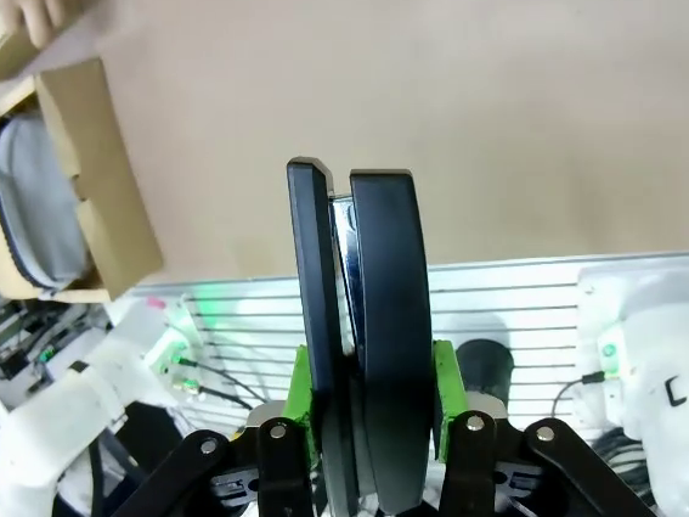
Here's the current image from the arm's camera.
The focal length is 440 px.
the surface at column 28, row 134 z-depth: 38.6 centimetres
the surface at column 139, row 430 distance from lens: 192.4 centimetres
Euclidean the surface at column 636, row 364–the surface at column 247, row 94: 45.6 centimetres
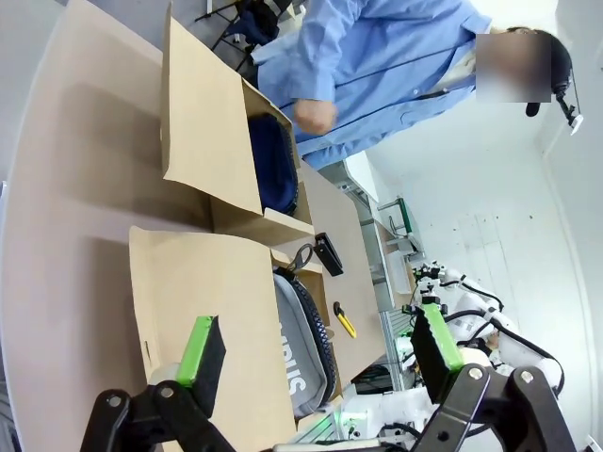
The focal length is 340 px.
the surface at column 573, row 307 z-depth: 266.7 centimetres
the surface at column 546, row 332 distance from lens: 274.0 centimetres
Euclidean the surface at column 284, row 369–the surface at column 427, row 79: 72.2 centimetres
